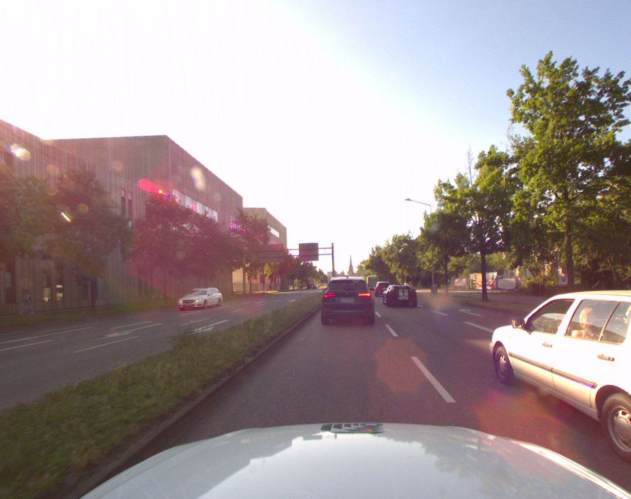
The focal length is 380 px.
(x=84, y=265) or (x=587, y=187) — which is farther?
(x=84, y=265)

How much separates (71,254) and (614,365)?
25838 millimetres

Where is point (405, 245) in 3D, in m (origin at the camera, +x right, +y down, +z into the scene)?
(15.36, -0.58, 62.73)

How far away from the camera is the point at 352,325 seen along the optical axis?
13315mm

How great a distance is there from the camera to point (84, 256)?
24937 mm

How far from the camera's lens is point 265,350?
7.73 metres

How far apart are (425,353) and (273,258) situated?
5622 centimetres

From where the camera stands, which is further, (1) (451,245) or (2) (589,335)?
(1) (451,245)

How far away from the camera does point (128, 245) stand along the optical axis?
26.7 m

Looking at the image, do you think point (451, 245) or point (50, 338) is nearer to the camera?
point (50, 338)

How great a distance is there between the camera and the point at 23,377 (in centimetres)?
695

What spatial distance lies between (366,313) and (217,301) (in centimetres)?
1988

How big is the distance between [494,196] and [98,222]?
2463 cm

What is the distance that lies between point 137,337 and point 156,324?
4.92 metres

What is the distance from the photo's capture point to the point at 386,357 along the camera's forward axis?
7.40 meters

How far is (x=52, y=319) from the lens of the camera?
855 inches

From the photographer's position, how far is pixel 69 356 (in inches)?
362

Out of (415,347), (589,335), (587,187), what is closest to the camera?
(589,335)

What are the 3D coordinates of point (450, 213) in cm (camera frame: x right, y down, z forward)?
(917, -231, 2502)

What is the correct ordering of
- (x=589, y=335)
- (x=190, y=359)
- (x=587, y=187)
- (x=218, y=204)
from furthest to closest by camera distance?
(x=218, y=204) > (x=587, y=187) > (x=190, y=359) > (x=589, y=335)

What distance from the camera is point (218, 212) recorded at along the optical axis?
72.9 metres

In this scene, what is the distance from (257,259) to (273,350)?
6229 cm

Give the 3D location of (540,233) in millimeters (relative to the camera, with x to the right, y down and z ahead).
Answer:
(10437, -741, 16742)
